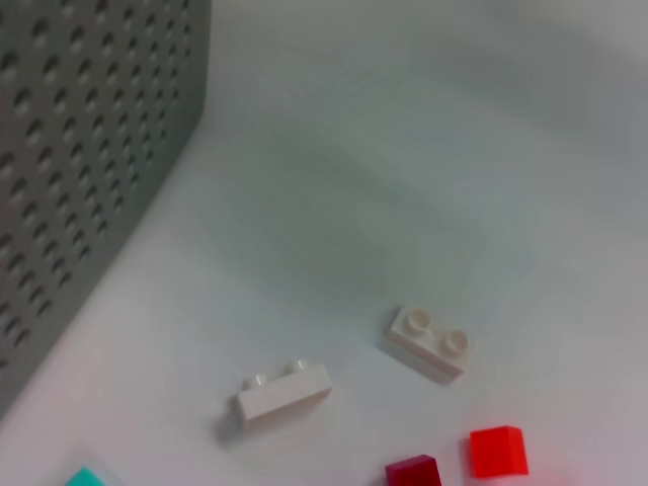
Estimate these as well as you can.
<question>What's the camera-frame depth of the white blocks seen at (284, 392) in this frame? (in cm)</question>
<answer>20.9 cm</answer>
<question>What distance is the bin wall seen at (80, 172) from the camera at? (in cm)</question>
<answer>16.8 cm</answer>
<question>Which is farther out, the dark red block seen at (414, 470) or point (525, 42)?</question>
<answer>point (525, 42)</answer>
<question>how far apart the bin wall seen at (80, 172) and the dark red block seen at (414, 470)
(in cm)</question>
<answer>14.0 cm</answer>
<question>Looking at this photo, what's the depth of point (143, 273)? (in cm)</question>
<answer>23.2 cm</answer>
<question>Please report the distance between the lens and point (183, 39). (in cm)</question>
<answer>20.1 cm</answer>
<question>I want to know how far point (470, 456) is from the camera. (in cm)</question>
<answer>22.3 cm</answer>
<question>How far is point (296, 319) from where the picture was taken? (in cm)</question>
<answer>23.4 cm</answer>
